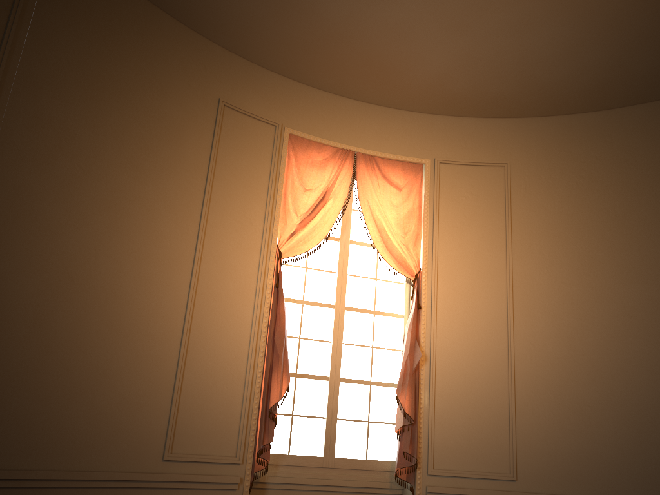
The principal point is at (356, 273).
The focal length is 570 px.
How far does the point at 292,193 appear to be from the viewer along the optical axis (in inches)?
192

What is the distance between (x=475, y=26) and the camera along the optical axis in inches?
172

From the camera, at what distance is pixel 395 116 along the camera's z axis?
17.9 feet

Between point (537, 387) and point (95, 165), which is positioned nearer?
point (95, 165)

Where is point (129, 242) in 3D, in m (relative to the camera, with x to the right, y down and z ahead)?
(-1.56, -0.22, 3.92)

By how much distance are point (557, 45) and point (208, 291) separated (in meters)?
3.33

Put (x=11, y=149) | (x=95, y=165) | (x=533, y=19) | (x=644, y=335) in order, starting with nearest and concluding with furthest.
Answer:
1. (x=11, y=149)
2. (x=95, y=165)
3. (x=533, y=19)
4. (x=644, y=335)

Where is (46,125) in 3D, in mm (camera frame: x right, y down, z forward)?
(-1923, -922, 3549)

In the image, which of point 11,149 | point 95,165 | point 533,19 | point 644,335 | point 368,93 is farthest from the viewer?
point 368,93

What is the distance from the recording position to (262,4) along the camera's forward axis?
4298mm

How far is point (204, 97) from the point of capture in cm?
458

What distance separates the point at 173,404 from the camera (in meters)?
3.91

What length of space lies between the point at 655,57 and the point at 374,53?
2250 mm

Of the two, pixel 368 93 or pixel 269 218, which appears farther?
pixel 368 93

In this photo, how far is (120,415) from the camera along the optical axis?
3.68 m

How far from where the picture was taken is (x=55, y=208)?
354 cm

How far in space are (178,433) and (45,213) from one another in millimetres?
1673

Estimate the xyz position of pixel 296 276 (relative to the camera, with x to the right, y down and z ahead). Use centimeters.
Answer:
(-52, 3, 493)

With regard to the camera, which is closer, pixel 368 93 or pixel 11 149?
pixel 11 149

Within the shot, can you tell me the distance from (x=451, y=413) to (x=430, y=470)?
49 centimetres

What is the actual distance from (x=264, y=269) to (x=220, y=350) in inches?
28.9

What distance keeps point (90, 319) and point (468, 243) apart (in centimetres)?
314

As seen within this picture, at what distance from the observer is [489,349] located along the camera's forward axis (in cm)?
484
